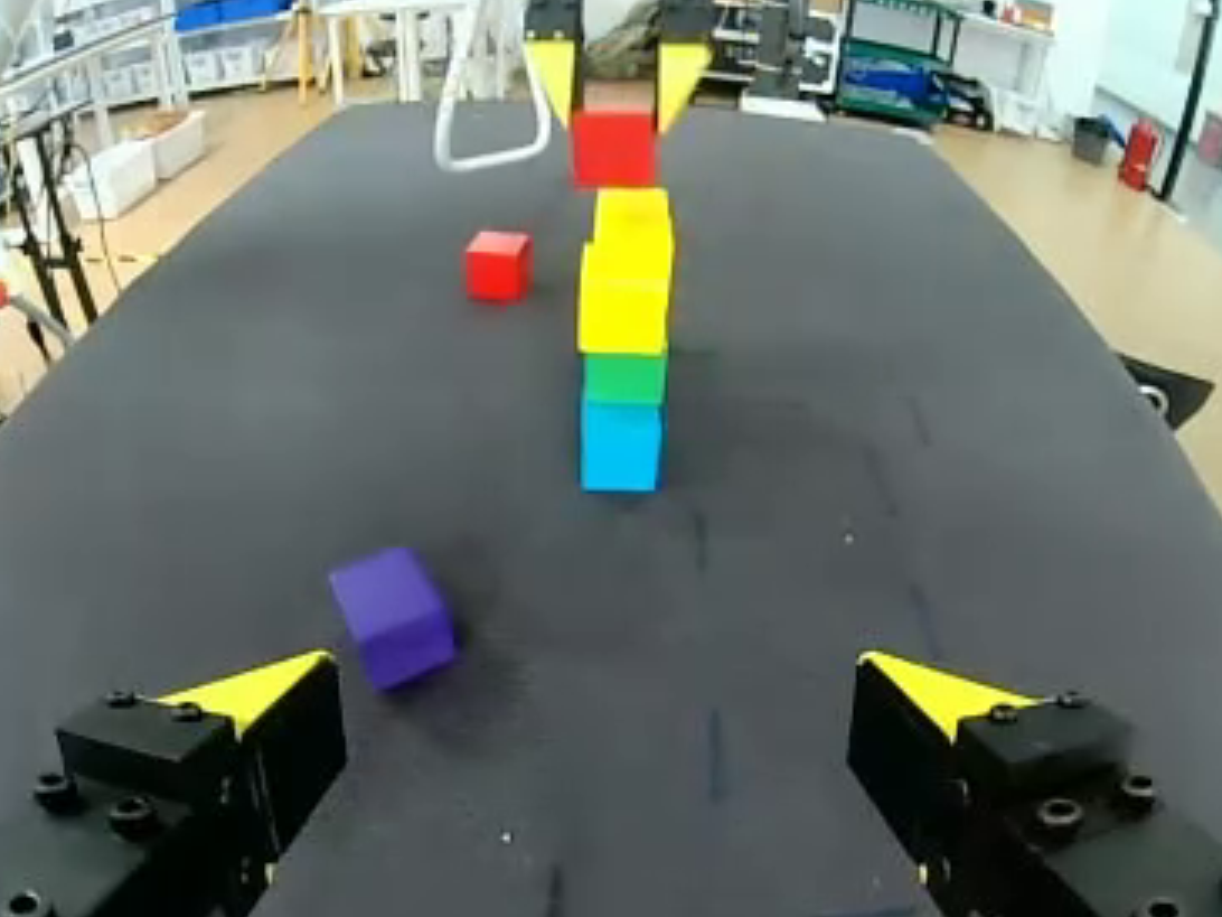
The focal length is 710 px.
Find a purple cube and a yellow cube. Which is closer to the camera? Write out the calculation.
Purple cube: pixel (394, 616), depth ~ 19.5 cm
Yellow cube: pixel (619, 280), depth ~ 24.1 cm
Comparison: 19.5 < 24.1
Closer to the camera: purple cube
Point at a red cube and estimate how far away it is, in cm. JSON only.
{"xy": [501, 256], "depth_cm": 38.1}
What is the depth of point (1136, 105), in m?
3.255
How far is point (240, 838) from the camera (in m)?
0.062
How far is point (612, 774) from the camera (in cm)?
18.9
